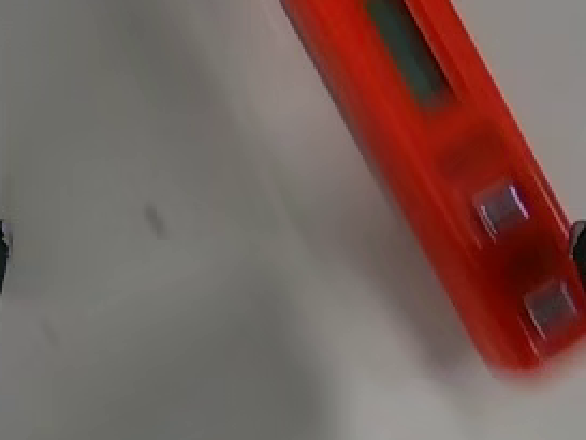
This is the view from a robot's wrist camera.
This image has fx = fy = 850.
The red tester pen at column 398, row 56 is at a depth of 102 millimeters.
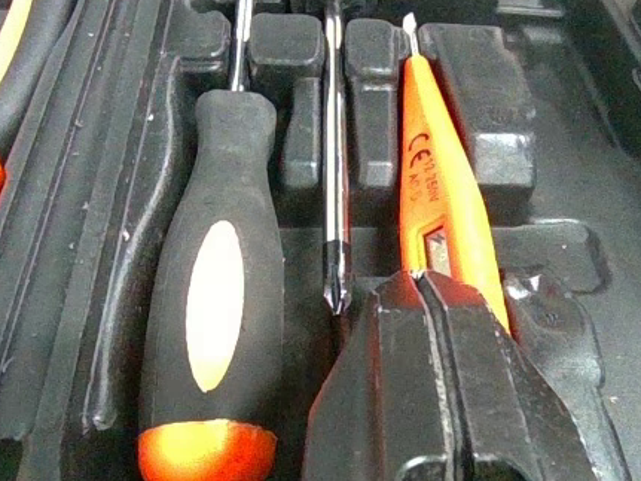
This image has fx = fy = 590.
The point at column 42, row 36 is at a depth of 132 millimeters.
